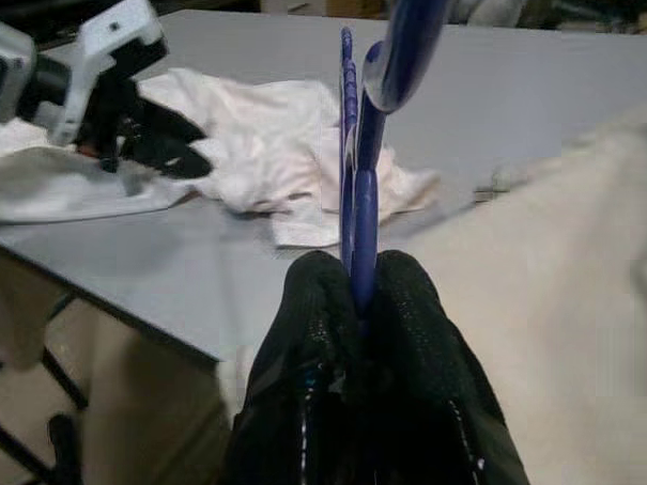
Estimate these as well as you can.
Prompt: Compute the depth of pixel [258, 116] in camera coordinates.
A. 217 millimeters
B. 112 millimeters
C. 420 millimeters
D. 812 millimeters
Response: C. 420 millimeters

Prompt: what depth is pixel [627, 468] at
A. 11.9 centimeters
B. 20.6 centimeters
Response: A. 11.9 centimeters

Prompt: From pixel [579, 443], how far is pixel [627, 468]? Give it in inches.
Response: 0.5 inches

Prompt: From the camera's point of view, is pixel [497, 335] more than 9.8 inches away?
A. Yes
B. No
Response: B. No

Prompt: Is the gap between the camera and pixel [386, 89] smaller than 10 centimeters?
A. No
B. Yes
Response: B. Yes

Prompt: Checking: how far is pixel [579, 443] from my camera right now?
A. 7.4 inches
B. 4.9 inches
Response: B. 4.9 inches

